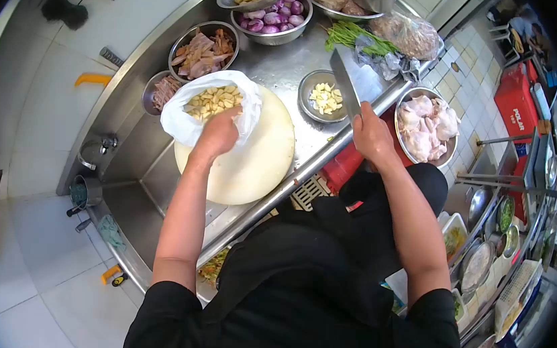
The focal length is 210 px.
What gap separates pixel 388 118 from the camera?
3.000 feet

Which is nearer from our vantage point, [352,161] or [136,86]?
[136,86]

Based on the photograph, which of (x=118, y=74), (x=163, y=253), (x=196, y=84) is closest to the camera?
(x=163, y=253)

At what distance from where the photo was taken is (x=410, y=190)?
1.012 feet

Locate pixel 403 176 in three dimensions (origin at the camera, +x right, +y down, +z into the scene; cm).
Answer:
(22.5, 0.2, 32.0)

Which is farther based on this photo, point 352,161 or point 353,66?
point 352,161

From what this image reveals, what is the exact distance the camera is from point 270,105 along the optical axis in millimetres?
547

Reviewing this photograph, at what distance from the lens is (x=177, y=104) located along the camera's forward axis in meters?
0.451

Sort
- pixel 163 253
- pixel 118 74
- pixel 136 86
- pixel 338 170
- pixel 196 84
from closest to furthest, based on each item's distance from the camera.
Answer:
pixel 163 253 < pixel 196 84 < pixel 118 74 < pixel 136 86 < pixel 338 170

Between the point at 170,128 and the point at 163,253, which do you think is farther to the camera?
the point at 170,128

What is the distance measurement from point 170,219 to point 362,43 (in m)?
0.780

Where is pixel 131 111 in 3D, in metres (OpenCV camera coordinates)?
(-0.606, -0.268, 0.668)

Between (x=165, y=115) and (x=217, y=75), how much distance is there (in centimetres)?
16.8

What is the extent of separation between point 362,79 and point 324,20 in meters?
0.283

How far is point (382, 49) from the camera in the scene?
58.0cm

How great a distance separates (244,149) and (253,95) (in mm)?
178

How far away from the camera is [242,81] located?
0.417 meters

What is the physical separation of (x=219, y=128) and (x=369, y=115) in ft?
0.983

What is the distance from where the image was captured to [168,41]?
54.4 cm

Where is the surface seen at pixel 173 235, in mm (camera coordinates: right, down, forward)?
(-200, 117, 343)

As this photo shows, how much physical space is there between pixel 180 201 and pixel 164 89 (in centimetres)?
48.4

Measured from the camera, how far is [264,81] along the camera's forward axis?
63.3 centimetres

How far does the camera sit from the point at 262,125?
21.80 inches
